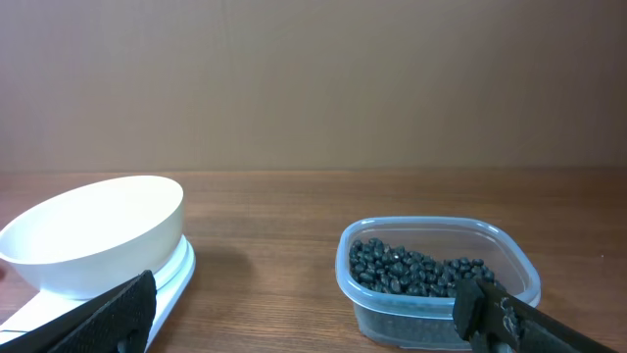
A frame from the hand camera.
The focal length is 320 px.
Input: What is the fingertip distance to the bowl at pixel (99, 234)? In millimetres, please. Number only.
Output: 369
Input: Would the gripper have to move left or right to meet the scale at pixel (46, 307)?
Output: left
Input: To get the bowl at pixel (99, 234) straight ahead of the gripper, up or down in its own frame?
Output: down
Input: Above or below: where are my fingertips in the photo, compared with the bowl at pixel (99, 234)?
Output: below
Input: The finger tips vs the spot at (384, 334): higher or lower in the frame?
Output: higher
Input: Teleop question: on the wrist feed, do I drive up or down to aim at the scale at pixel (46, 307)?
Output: down
